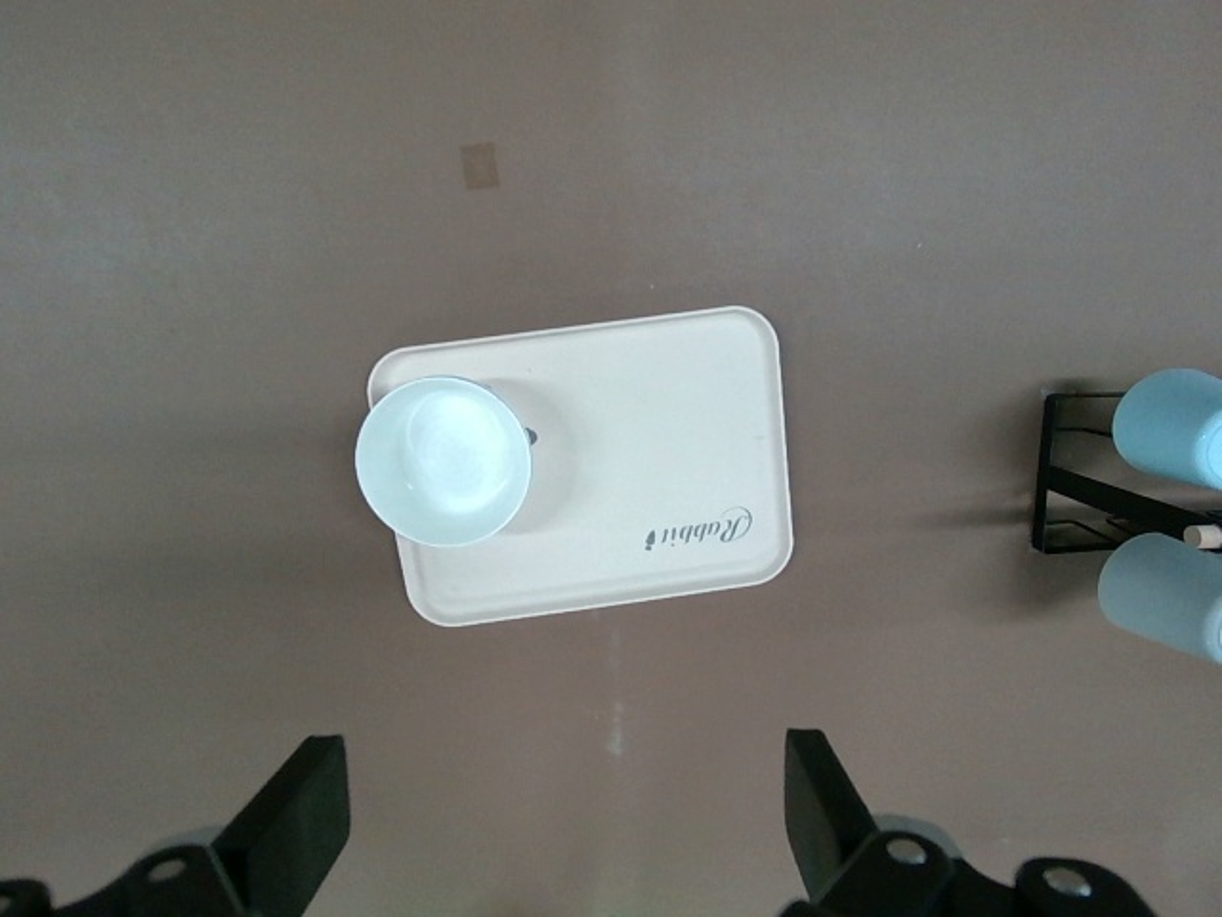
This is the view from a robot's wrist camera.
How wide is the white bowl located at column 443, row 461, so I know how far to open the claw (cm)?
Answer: 12.0 centimetres
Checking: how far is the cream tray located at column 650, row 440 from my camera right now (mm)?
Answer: 573 millimetres
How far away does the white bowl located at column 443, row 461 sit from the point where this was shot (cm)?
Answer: 54.9 centimetres
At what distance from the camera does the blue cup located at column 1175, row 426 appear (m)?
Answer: 0.467 metres
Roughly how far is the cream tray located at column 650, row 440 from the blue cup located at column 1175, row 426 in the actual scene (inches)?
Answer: 13.6 inches
